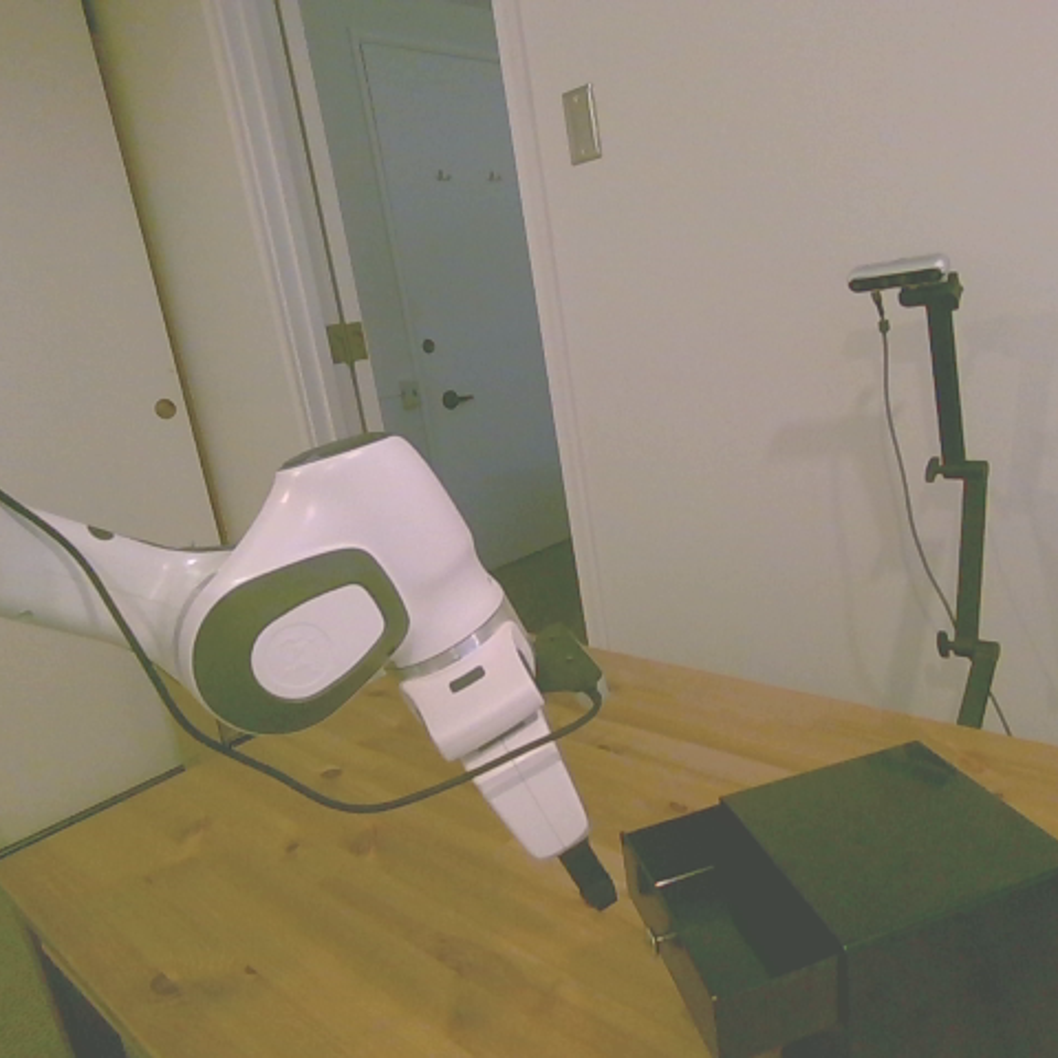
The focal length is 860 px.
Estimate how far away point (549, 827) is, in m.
0.482
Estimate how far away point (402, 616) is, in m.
0.472
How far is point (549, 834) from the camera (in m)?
0.483
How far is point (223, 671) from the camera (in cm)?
42.5
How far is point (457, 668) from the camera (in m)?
0.505
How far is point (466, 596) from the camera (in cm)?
50.9
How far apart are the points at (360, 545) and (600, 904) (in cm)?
29.1
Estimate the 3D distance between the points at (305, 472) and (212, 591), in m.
0.078
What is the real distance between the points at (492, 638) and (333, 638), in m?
0.100
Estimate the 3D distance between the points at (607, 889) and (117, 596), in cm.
35.2
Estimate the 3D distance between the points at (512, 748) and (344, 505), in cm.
16.2
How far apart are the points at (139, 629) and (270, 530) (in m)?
0.121
